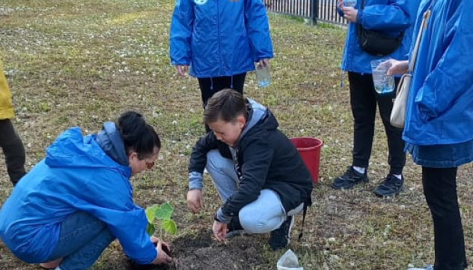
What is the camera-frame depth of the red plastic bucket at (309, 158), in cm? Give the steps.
Edge pixels: (293, 137), (317, 182)
True size across the line of sight ≈ 36.1 cm
Size in the image = √((317 - 293)² + (182 - 137)²) = 51 px
Focal length ≈ 550 px
Depth = focal length · true size / size in the image = 550 · 36.1 / 51 = 389.3 cm
